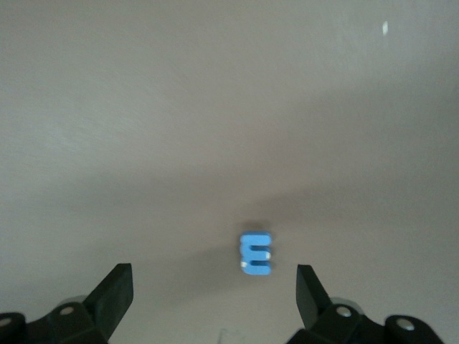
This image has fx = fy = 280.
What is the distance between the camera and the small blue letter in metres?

0.231 meters, roughly.

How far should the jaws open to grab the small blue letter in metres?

Just about 0.025 meters.

